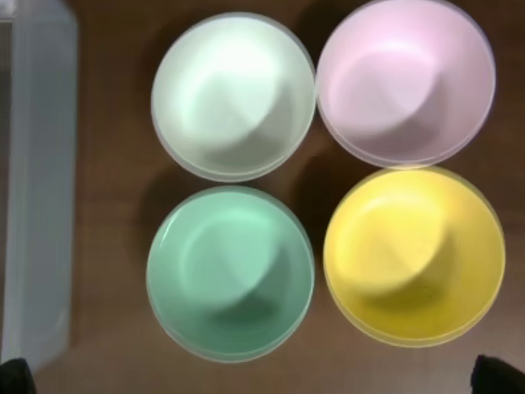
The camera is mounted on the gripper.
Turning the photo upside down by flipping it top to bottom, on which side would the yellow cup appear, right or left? Right.
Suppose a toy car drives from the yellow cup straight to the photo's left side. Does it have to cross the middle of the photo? Yes.
